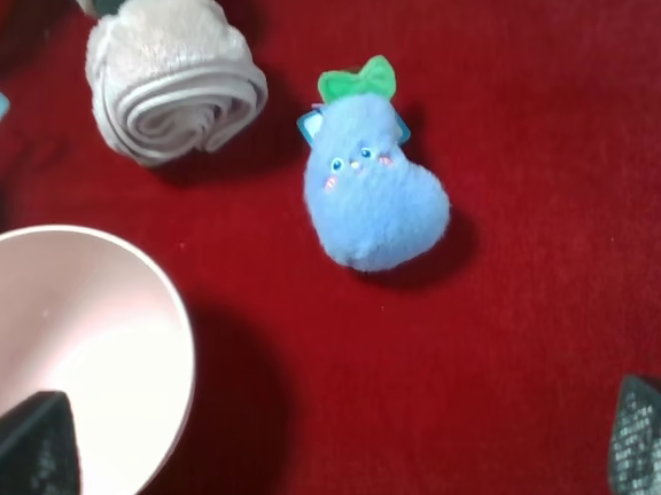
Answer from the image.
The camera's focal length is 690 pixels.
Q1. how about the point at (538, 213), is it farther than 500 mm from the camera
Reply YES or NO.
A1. NO

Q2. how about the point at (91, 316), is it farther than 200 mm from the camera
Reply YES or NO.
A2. YES

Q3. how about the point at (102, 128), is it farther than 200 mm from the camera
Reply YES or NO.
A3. YES

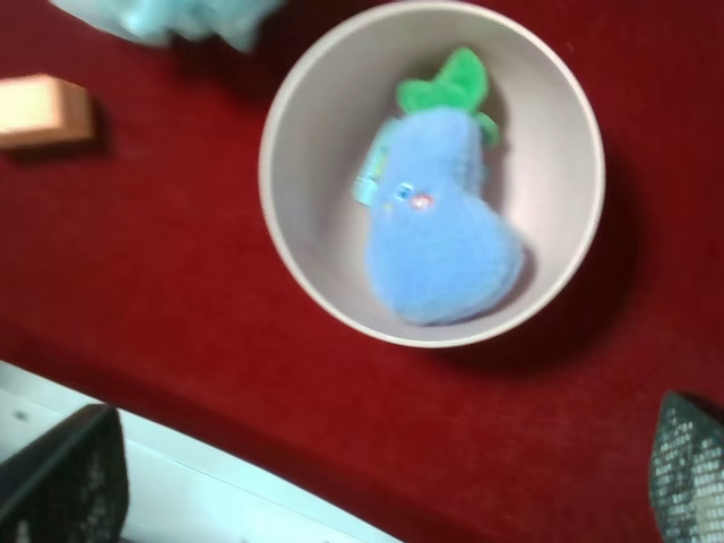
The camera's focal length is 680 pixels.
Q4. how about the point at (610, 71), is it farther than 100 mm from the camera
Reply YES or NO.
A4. YES

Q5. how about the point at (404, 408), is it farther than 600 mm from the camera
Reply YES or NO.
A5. NO

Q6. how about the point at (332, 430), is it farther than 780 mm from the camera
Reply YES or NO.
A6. NO

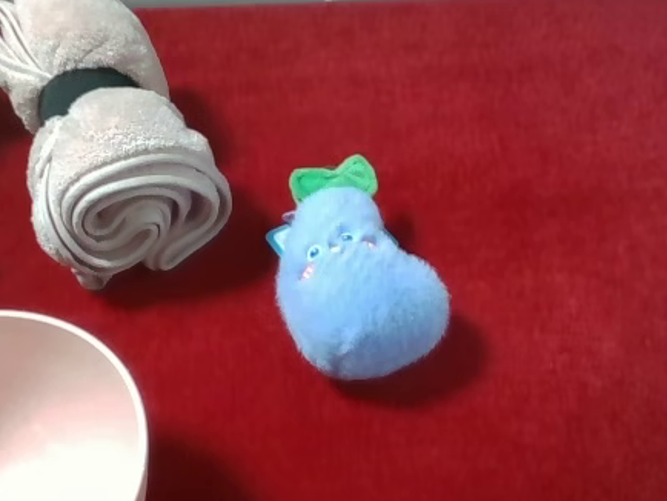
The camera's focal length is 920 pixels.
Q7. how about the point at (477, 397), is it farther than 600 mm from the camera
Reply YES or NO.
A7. NO

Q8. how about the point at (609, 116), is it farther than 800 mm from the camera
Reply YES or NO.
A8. NO

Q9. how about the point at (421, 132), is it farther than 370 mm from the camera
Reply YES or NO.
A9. YES

